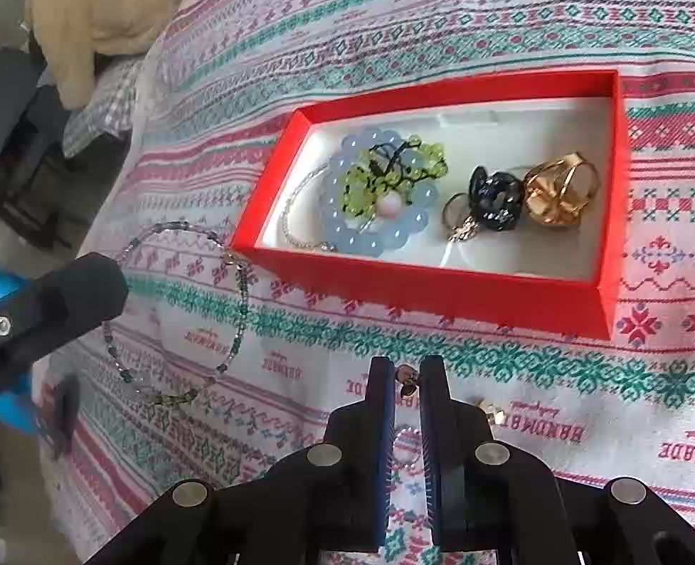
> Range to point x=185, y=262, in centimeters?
Looks like 32.2 centimeters.
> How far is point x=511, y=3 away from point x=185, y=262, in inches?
11.9 inches or so.
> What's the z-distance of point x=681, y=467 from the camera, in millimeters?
Its depth is about 112 millimeters.
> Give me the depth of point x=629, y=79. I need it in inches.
Point x=629, y=79 sits about 6.8 inches away.
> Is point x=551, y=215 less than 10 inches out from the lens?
Yes
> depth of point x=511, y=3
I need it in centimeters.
That's 23.8 centimeters.
